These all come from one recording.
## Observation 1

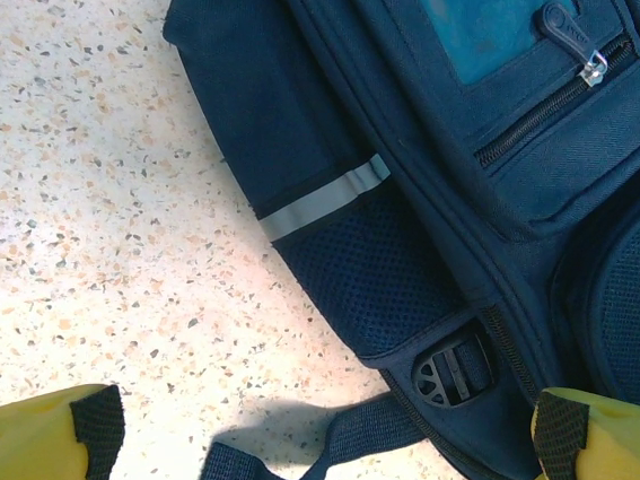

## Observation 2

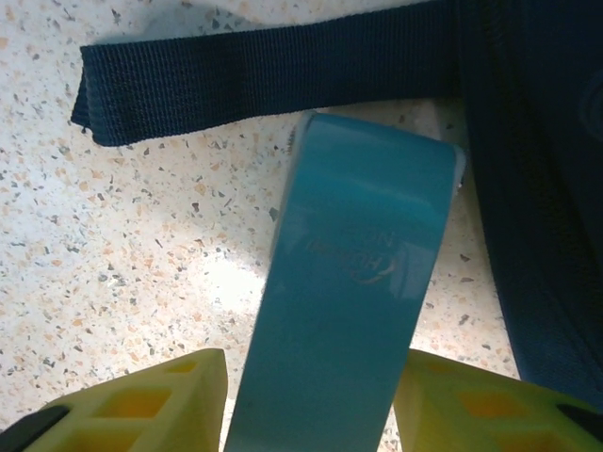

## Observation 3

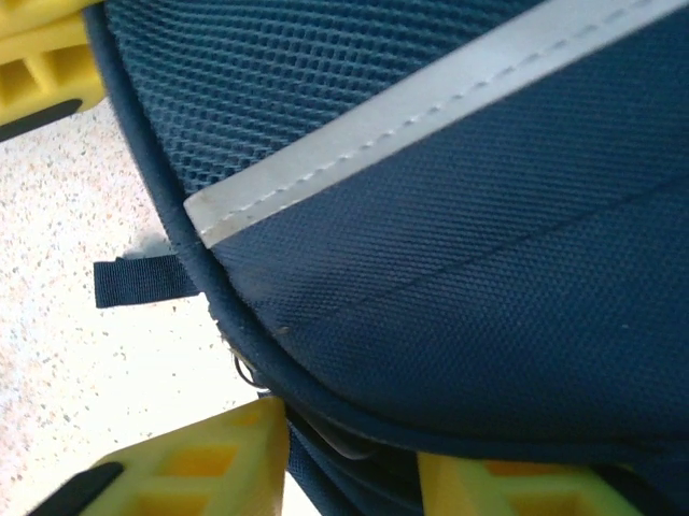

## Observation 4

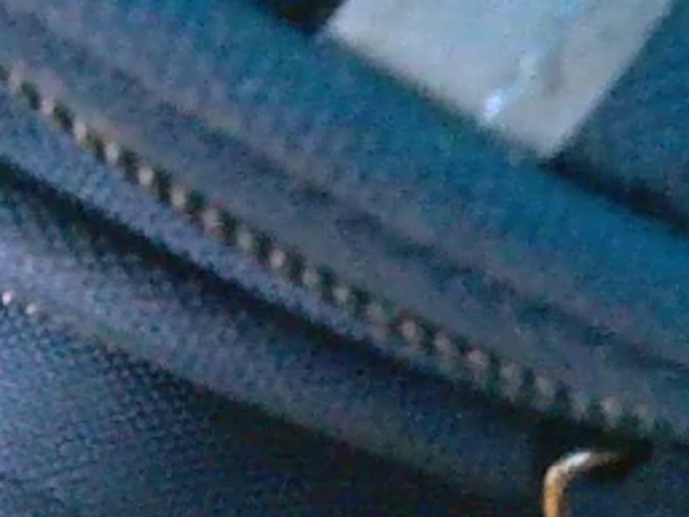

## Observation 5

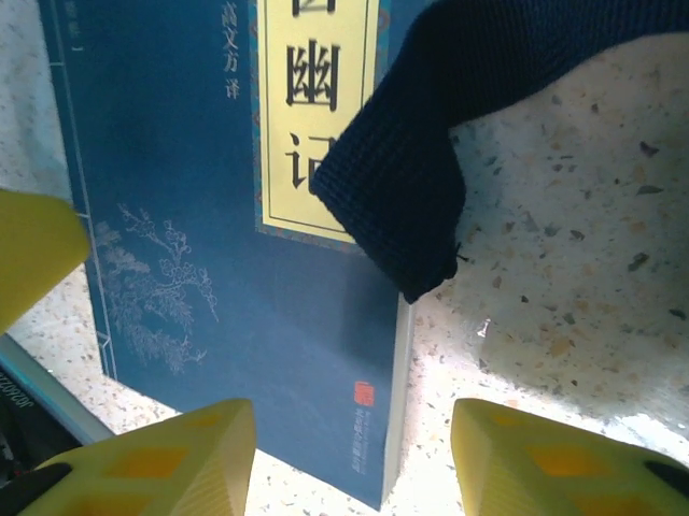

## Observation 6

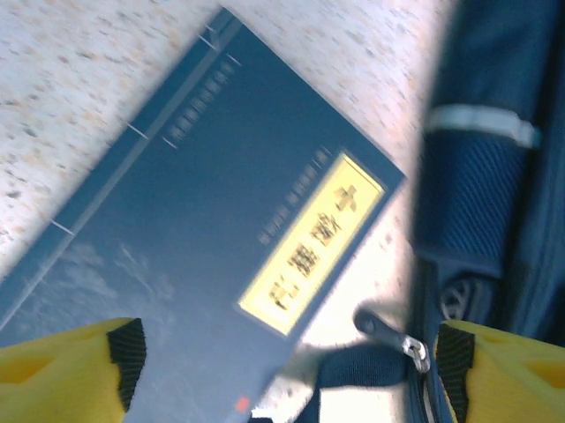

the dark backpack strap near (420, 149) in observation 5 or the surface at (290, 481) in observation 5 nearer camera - The dark backpack strap near (420, 149) in observation 5.
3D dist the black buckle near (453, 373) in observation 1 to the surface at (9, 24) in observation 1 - 21.5 cm.
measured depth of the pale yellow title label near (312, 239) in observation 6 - 18.0 cm.
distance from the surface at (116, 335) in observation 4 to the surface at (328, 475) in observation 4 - 1.8 cm.
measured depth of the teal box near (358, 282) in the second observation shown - 7.0 cm.
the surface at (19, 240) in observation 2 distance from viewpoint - 14.2 cm.
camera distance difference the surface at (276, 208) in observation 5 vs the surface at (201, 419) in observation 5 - 3.2 cm.
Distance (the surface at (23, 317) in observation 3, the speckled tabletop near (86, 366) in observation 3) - 7.4 cm.
